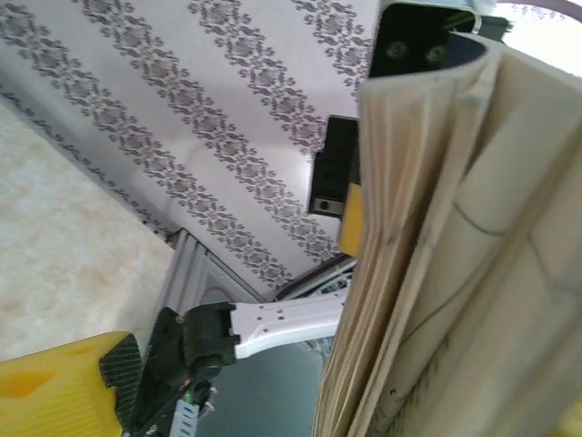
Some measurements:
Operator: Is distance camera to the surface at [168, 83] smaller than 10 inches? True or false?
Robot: False.
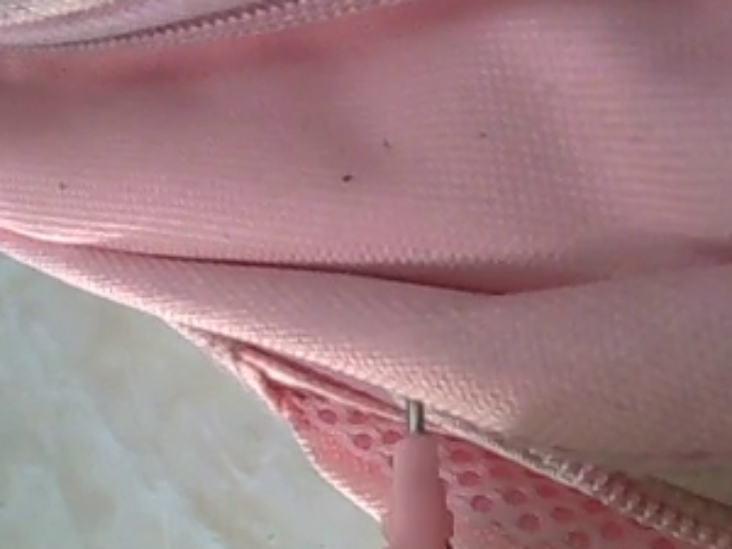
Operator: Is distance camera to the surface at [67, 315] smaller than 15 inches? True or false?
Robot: True.
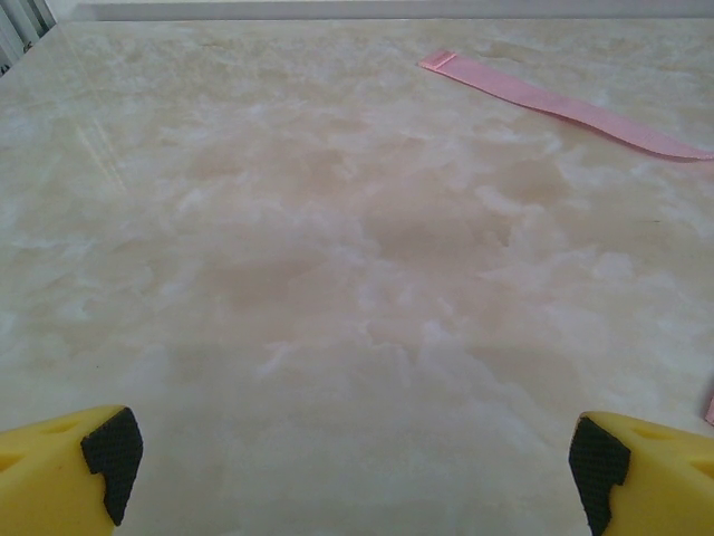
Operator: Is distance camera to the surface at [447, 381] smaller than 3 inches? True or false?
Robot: False.
